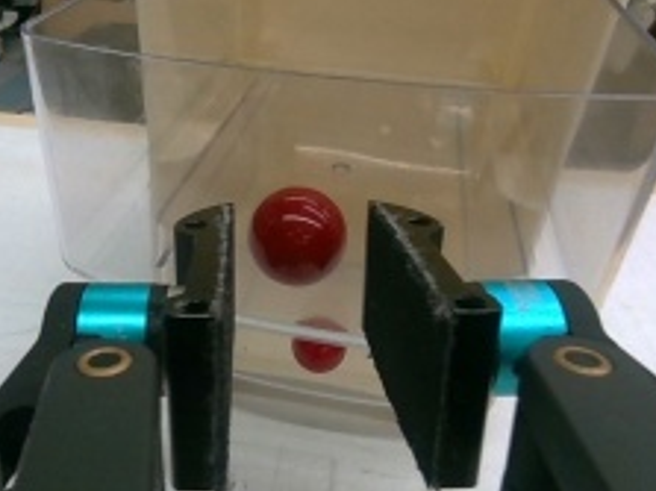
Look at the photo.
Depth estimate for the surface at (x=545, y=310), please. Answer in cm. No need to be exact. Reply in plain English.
The camera is separated from the surface at (x=545, y=310) by 8 cm.
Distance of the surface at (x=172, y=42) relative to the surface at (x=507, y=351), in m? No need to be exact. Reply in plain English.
From the surface at (x=507, y=351) to the surface at (x=172, y=42) it is 0.16 m.
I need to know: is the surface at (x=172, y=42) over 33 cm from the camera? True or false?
False
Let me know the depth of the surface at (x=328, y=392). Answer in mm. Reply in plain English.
From where the picture was taken, the surface at (x=328, y=392) is about 225 mm away.
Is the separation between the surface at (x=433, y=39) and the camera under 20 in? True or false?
True
